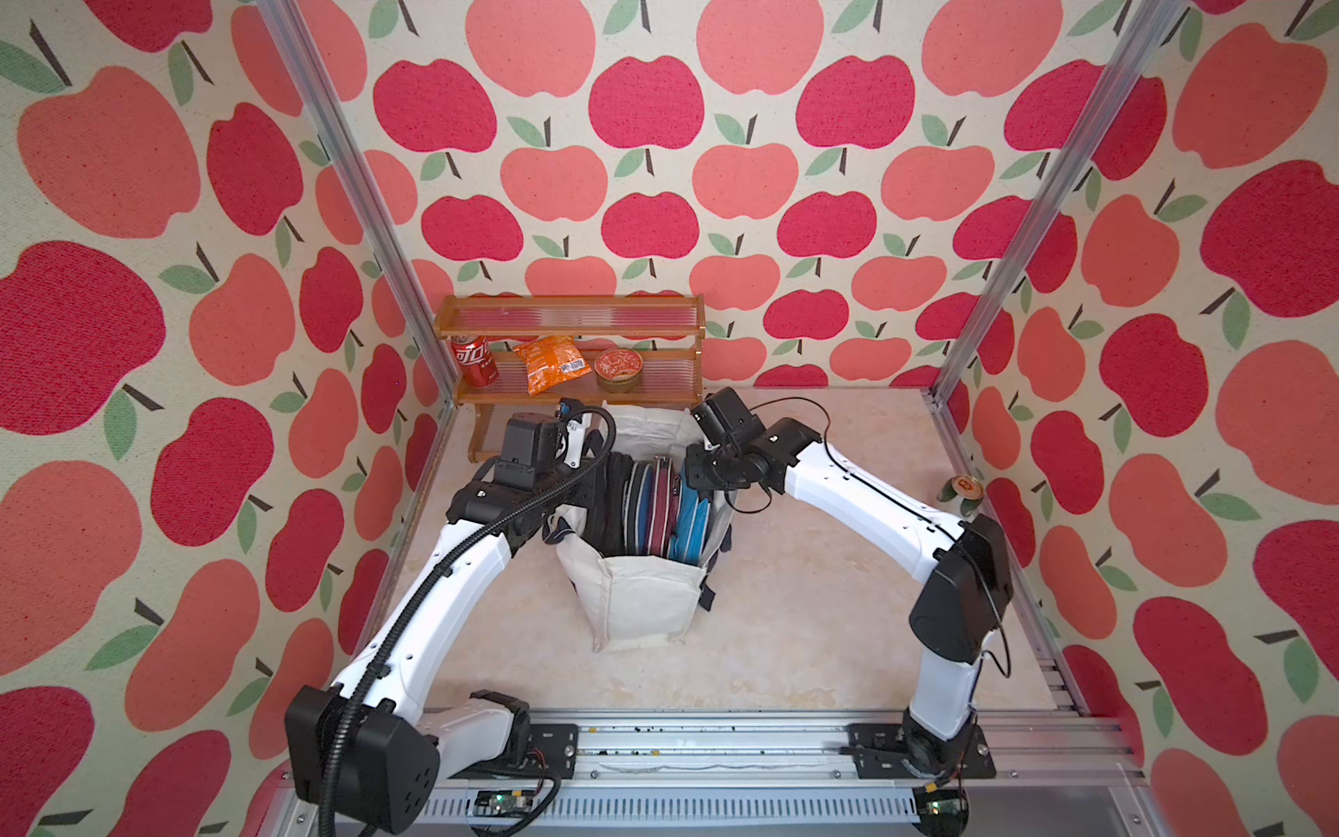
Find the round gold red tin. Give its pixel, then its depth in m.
(616, 370), 1.006 m
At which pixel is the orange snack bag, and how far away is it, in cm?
(551, 361), 100.6 cm
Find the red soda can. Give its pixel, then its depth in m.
(474, 359), 0.961 m
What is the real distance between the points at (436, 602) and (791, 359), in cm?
96.4
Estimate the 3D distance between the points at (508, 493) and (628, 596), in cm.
27.2
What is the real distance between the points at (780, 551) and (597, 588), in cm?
39.3
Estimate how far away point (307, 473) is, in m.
0.766
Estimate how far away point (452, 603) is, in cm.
46.2
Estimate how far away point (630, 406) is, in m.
0.834
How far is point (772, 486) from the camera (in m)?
0.615
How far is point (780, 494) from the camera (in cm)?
60.9
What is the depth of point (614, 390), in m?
1.015
